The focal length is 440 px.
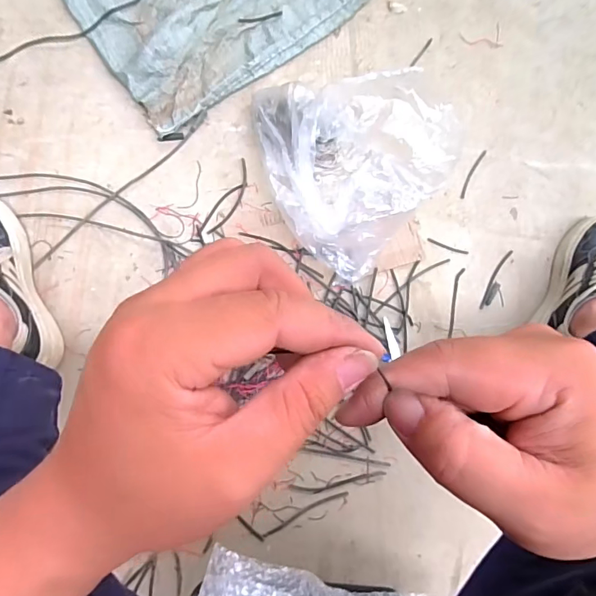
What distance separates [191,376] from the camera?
129 millimetres

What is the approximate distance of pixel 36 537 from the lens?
0.462 feet

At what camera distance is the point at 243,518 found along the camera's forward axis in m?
0.634

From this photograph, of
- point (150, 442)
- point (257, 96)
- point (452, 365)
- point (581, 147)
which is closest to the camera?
point (150, 442)

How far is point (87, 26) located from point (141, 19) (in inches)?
3.32

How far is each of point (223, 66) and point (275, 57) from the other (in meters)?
0.086

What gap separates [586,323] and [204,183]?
1.929 feet

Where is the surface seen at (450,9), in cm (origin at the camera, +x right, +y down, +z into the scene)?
(26.6, -50.5, 77.2)

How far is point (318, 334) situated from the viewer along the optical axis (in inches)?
5.69

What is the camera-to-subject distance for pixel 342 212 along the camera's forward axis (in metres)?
0.617

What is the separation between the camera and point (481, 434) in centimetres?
14.1

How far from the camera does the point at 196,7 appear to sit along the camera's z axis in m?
0.699

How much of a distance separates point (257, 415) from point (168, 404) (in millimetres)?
27

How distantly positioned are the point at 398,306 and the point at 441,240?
0.136m

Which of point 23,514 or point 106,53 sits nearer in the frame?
point 23,514

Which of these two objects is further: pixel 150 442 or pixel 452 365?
pixel 452 365

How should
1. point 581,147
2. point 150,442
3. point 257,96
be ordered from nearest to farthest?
point 150,442
point 257,96
point 581,147

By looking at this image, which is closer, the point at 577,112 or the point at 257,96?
the point at 257,96

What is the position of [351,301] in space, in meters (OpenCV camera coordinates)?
(0.082, 0.006, 0.679)

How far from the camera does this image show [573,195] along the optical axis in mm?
761

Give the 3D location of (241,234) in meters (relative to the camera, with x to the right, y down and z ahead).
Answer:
(-0.087, -0.097, 0.679)

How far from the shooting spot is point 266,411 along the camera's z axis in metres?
0.138

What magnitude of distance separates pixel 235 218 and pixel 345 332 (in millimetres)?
563
